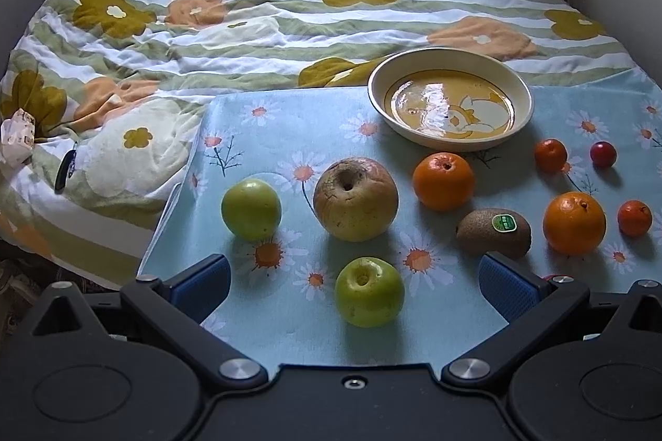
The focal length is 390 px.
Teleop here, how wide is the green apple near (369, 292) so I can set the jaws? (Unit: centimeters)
5.0
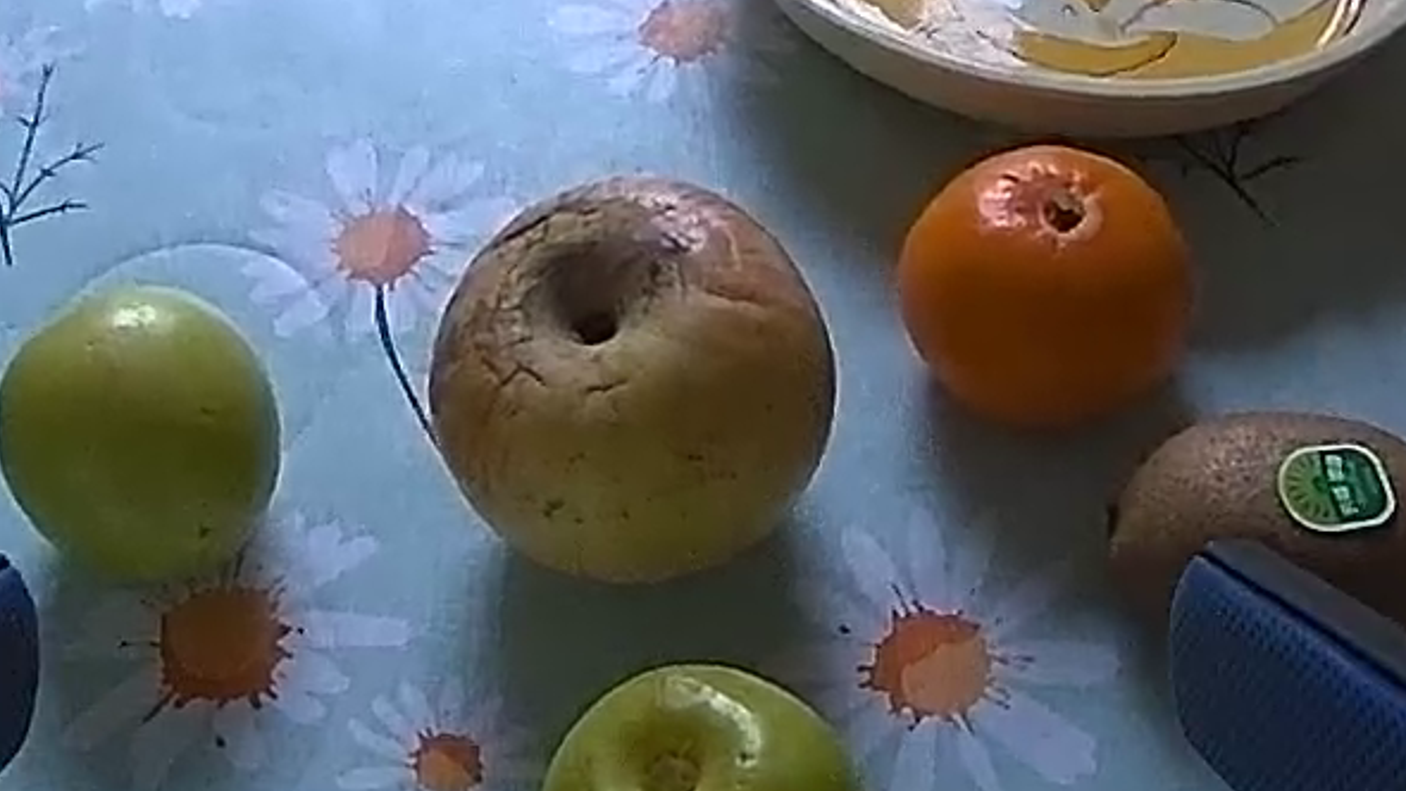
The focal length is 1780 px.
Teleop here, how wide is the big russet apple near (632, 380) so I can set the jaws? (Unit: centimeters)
6.9
